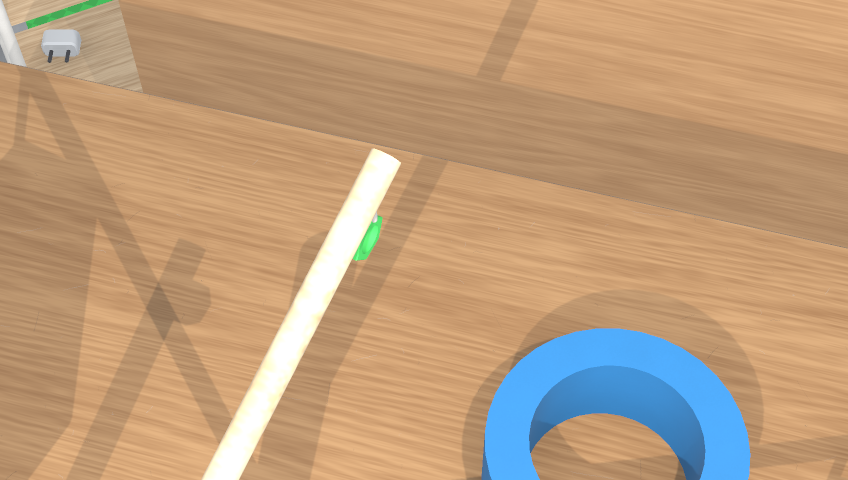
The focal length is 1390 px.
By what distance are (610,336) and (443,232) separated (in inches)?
4.94

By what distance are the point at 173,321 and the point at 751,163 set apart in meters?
0.483

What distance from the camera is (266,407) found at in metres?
0.353

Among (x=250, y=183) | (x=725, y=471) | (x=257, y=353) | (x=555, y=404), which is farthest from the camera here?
(x=250, y=183)

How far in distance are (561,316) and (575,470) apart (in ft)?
0.271

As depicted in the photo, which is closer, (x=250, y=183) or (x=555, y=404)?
(x=555, y=404)

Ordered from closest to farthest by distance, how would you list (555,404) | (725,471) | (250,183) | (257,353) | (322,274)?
(322,274) → (725,471) → (555,404) → (257,353) → (250,183)

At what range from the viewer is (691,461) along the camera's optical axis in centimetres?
62.8

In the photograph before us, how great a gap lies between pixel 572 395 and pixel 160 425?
0.640 feet

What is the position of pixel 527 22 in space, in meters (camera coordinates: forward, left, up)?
(0.940, -0.070, 0.147)

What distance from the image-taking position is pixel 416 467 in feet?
2.120

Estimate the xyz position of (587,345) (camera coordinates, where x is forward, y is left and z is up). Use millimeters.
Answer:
(627, -74, -48)

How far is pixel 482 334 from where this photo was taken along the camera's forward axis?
0.685 metres

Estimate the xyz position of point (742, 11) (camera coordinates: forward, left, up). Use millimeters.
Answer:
(878, -201, 144)

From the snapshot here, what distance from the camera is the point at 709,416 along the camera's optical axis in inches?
23.89

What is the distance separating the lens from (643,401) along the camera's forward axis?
64.1 centimetres

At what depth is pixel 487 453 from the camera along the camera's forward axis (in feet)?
1.961

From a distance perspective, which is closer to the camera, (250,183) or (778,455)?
(778,455)

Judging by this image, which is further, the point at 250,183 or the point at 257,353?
the point at 250,183

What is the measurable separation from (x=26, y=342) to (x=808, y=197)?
0.583 meters

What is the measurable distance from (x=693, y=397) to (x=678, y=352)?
2.3cm

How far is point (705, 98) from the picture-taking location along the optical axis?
954 millimetres

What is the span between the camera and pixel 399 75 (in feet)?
3.360
